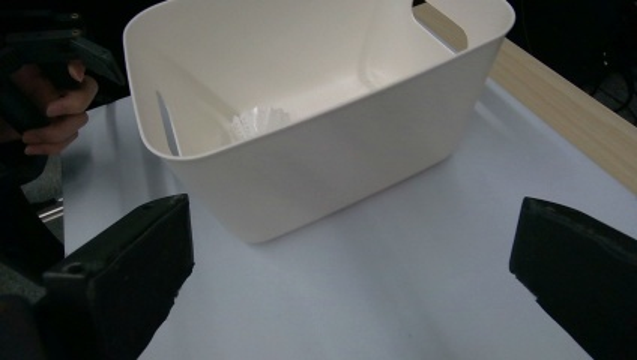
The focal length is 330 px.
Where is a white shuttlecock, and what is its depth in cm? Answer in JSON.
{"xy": [257, 122], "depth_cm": 37.1}
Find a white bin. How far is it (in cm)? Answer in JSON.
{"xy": [338, 62], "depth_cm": 38.6}
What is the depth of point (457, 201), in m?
0.308
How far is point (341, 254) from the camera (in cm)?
29.2
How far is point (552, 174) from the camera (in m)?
0.313
